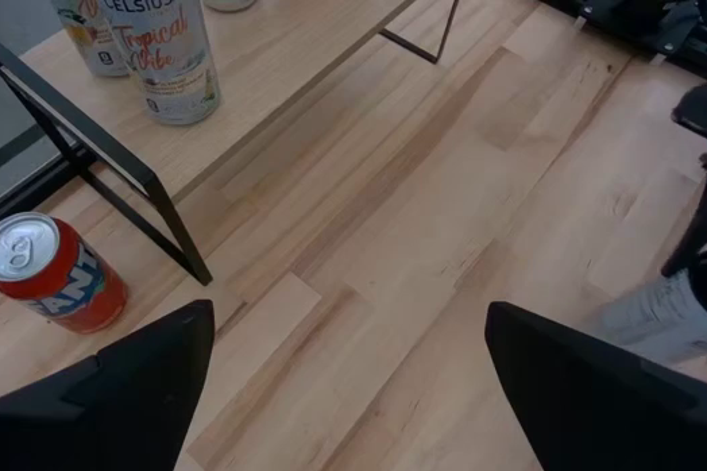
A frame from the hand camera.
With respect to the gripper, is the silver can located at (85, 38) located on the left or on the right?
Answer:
Left for the silver can located at (85, 38).
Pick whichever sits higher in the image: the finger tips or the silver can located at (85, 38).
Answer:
The silver can located at (85, 38) is higher in the image.
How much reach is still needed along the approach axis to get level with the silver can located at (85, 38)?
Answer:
About 9.5 inches, forward only.
